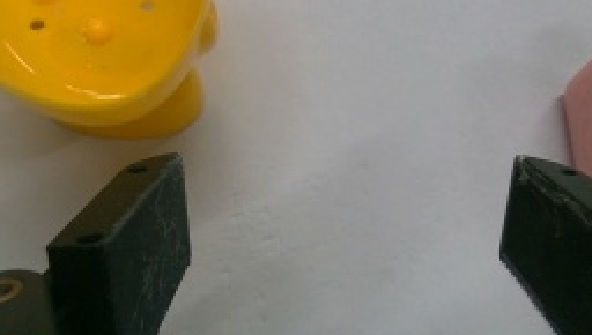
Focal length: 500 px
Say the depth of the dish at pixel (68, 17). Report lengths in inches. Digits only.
6.0

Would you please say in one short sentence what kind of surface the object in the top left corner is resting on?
It is resting on a plain, pale grey or white surface.

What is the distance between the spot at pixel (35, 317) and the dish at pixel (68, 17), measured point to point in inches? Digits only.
4.4

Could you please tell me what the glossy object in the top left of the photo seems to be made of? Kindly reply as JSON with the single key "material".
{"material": "plastic"}

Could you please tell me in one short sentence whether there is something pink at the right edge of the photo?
Yes, part of a pink object is visible at the right edge.

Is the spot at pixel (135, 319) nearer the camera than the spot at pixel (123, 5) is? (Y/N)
Y.

